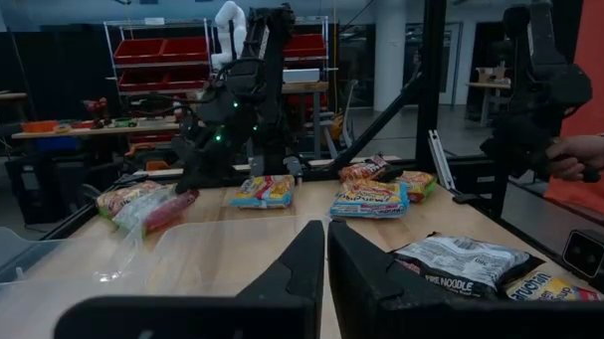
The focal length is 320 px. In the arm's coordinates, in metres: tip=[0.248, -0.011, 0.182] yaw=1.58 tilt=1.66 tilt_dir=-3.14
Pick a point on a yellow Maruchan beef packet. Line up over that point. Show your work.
Yellow Maruchan beef packet: at (538, 287)
Spot straight below the gripper: below the picture
Error right in the picture: about 0.235 m
Error up in the picture: about 0.197 m
Picture right, in the arm's axes = (cos(yaw), sin(yaw)) = (cos(1.58), sin(1.58)) = (-0.009, 1.000)
Picture up, in the arm's axes = (-sin(yaw), cos(yaw)) = (-1.000, -0.009)
Move = error right * picture right + error up * picture up = 0.235 * (-0.009, 1.000) + 0.197 * (-1.000, -0.009) = (-0.199, 0.233) m
New position = tip + move = (0.248, -0.011) + (-0.199, 0.233) = (0.049, 0.222) m
Distance to move = sqrt((-0.199)^2 + 0.233^2) = 0.306 m
Lined up already (within 0.02 m)? 0.306 >= 0.02, so no
